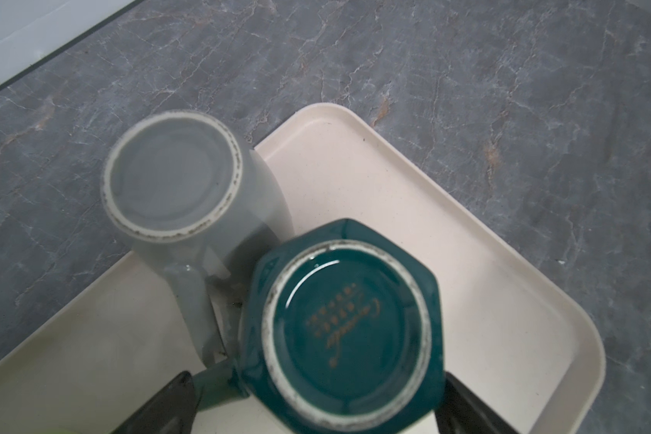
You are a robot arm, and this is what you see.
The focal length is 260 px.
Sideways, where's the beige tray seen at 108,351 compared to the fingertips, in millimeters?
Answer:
142mm left
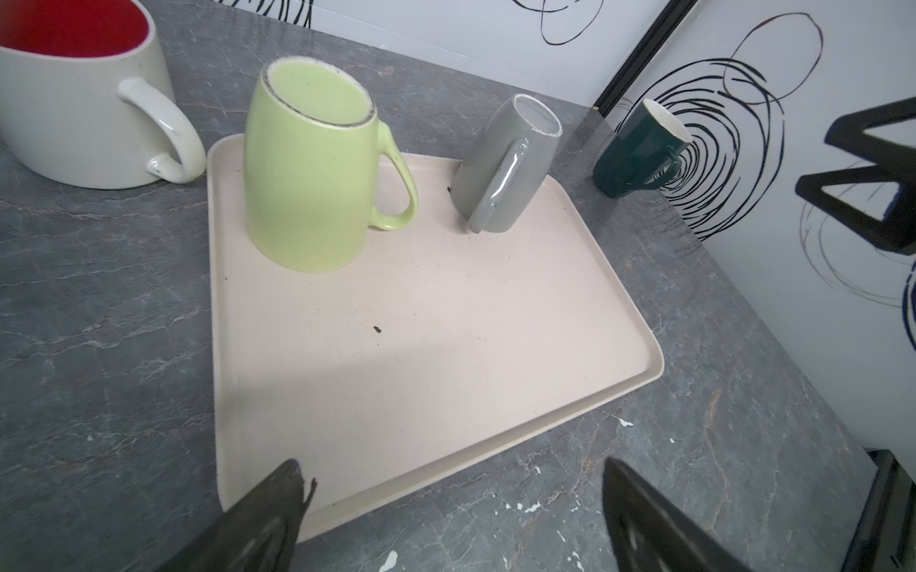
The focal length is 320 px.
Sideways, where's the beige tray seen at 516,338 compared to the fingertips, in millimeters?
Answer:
54mm right
